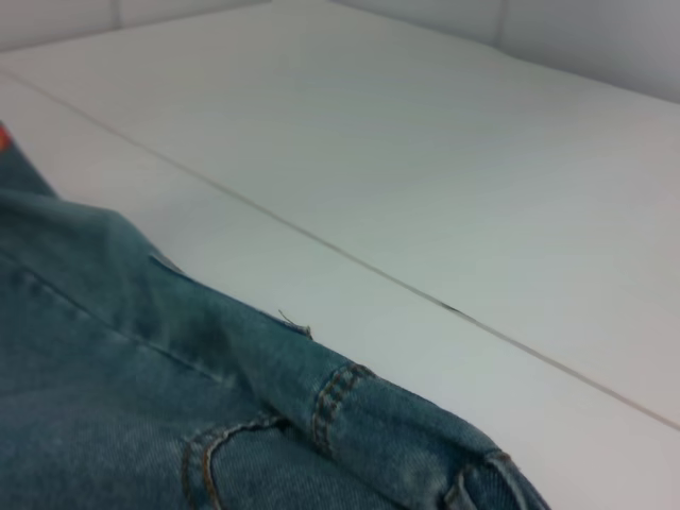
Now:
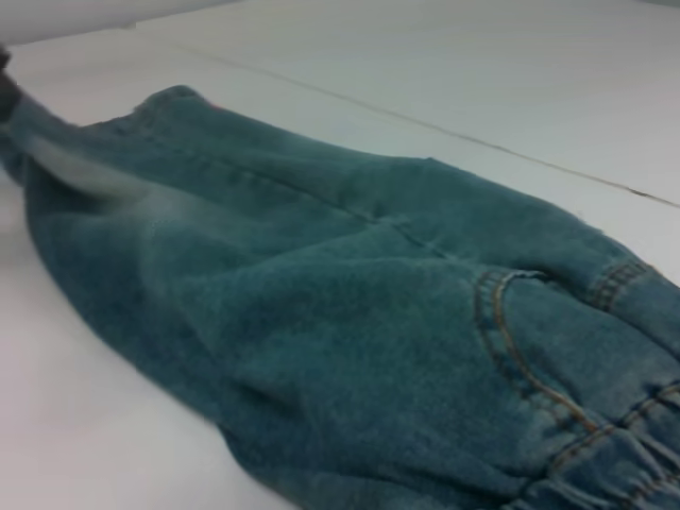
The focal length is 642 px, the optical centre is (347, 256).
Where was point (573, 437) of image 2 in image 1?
out of view
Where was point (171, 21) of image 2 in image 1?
[19, 58]
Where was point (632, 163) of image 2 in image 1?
[450, 269]
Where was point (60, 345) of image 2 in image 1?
out of view
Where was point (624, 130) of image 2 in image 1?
[450, 225]
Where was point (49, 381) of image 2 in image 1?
out of view
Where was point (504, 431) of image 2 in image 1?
out of view
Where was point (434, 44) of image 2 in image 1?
[292, 102]
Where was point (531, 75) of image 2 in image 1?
[379, 150]
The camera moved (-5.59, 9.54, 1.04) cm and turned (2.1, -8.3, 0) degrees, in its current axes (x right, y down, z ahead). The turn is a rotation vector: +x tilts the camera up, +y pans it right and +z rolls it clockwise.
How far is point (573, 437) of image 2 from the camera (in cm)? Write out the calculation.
Same point in image 1: out of view, so can't triangulate
Depth by eye ≈ 21.0 cm
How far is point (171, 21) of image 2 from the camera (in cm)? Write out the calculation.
Same point in image 1: (19, 58)
Lens distortion: small
Corrected for the turn = (19, 58) rotated by (-2.1, 8.3, 0) degrees = (132, 94)
Disparity in y = 94 - 21 = 73 px
Pixels from centre = 94 - 256 = -162 px
Depth = (focal length * move down - pixels from centre * move ahead) / disparity = (642 * 9.54 - (-162) * 1.04) / 73 = (6124.68 - (-168.48)) / 73 = 6293.16 / 73 = 86.2 cm
